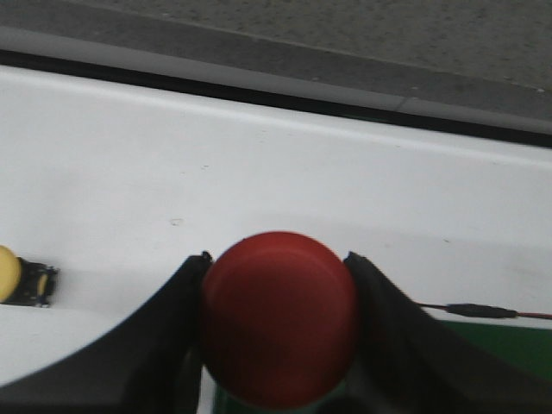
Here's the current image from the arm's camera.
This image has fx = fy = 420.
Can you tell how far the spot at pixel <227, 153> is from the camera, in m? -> ~0.368 m
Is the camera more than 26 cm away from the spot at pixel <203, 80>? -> yes
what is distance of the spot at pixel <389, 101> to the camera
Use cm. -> ~37.6 cm
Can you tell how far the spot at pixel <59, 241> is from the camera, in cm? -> ~32.5 cm
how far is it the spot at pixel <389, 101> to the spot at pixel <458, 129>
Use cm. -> ~8.3 cm
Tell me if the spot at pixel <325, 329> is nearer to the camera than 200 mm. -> yes
